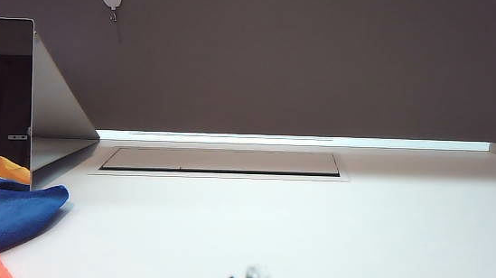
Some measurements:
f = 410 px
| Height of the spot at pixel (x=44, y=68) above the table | 155 millimetres |
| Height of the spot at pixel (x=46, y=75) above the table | 144 millimetres |
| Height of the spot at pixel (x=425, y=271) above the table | 0 millimetres |
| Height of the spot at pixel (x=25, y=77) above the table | 146 millimetres |
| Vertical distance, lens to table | 264 millimetres |
